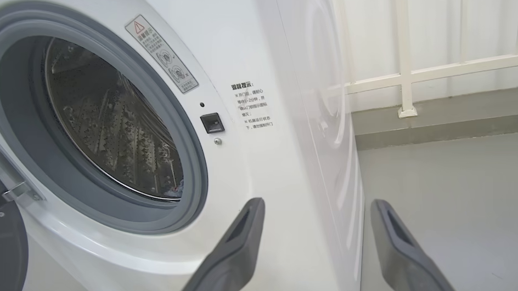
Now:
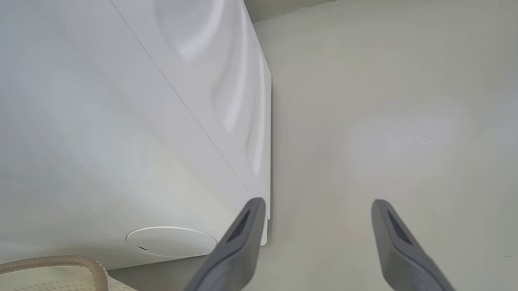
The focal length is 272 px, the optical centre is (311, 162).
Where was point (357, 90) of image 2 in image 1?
[436, 223]
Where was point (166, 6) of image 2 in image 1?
[337, 179]
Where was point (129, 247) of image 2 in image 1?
out of view
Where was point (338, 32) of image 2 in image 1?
[422, 169]
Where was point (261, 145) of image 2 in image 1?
[359, 257]
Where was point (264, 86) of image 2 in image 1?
[362, 208]
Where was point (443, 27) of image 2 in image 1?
[513, 180]
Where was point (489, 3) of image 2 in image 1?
out of view
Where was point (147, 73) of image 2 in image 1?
[331, 222]
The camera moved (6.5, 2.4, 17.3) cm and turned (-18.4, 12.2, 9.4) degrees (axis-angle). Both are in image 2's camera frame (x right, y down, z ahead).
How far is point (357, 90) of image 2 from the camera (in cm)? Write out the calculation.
Match in image 1: (436, 223)
Lens distortion: small
With the camera's turn undone = (436, 223) rotated by (18.4, -12.2, -9.4) degrees = (371, 118)
Shift in y = 118 − 90 = 28 px
Pixels from centre = 118 − 162 = -44 px
Depth = (focal length × move down − pixels from centre × move ahead) / shift = (272 × 2.4 − (-44) × 17.3) / 28 = (652.8 − (-761.2)) / 28 = 1414 / 28 = 50.5 cm
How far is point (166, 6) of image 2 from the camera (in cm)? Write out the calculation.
Match in image 1: (337, 179)
Lens distortion: small
With the camera's turn undone = (337, 179) rotated by (18.4, -12.2, -9.4) degrees = (274, 90)
Shift in x = 274 − 166 = 108 px
Pixels from centre = 274 − 311 = -37 px
Depth = (focal length × move right − pixels from centre × move ahead) / shift = (272 × 6.5 − (-37) × 17.3) / 108 = (1768 − (-640.1)) / 108 = 2408.1 / 108 = 22.3 cm
